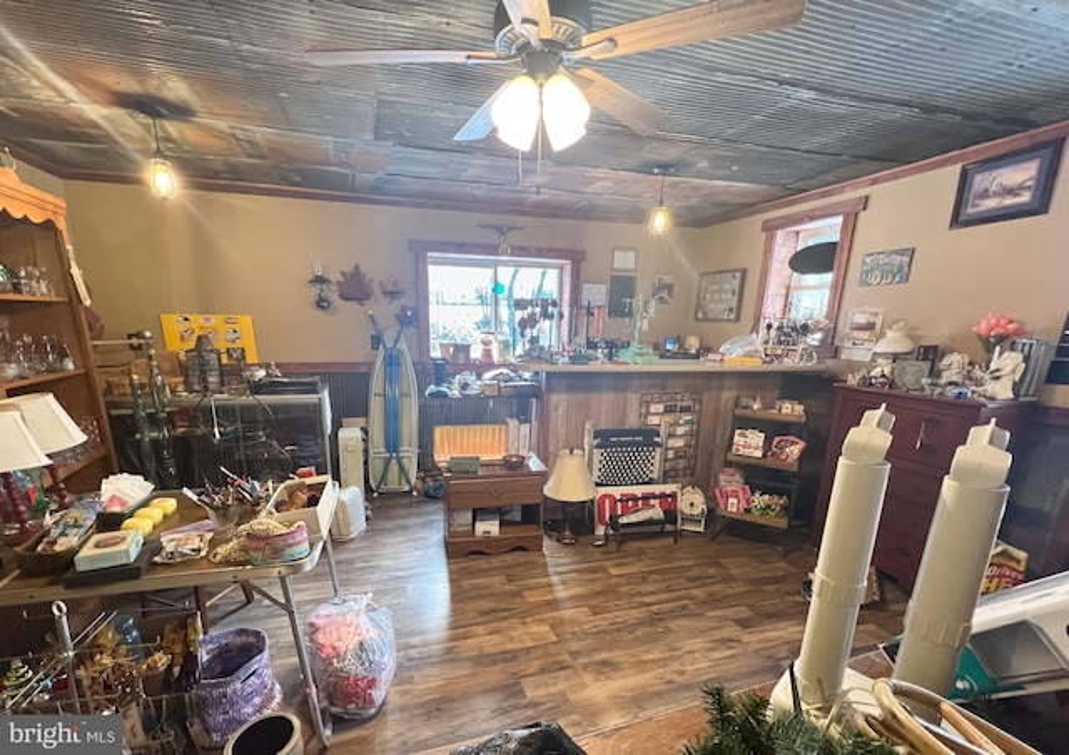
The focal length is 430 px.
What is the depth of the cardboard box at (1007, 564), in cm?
213.5
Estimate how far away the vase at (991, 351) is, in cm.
222.4
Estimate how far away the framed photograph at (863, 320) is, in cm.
297.9
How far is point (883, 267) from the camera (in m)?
2.842
